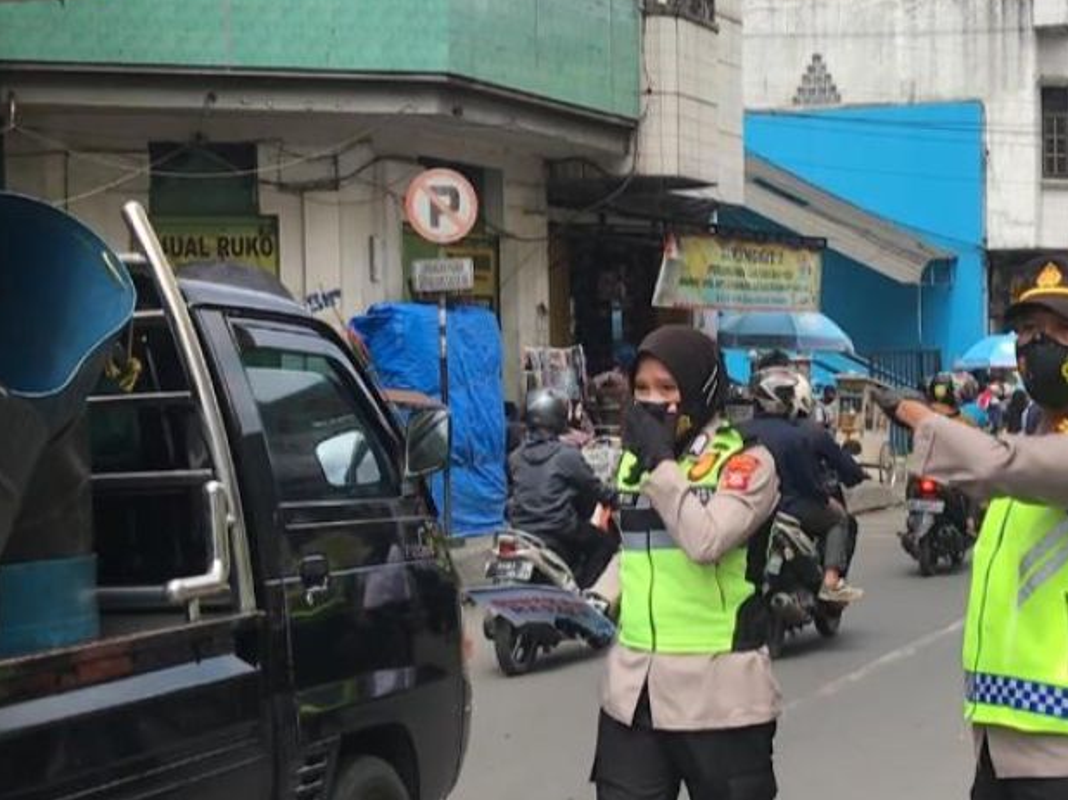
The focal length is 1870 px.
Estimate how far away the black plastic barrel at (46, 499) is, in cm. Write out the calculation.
Edges: (75, 417), (75, 558)
Actual size ≈ 31.9 cm
Apparent size = 558 − 417 = 141 px
Distance from the camera = focal length × actual size / apparent size = 1870 × 31.9 / 141 = 423.1 cm
